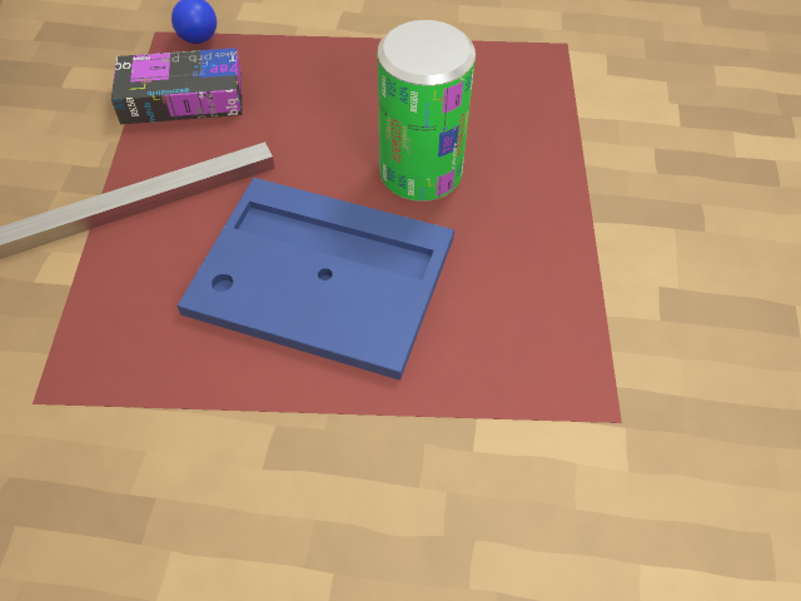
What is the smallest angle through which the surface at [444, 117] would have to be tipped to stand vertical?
0°

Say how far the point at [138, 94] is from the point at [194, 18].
4 inches

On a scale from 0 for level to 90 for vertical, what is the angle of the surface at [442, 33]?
0°

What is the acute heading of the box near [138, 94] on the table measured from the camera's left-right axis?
7°

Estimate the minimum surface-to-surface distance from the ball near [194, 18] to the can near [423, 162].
8 inches

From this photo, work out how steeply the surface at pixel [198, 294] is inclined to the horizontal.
0°

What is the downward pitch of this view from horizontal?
56°

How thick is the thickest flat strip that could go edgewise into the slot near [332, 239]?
1 inch

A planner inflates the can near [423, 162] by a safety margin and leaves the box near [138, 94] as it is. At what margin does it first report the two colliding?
5 inches

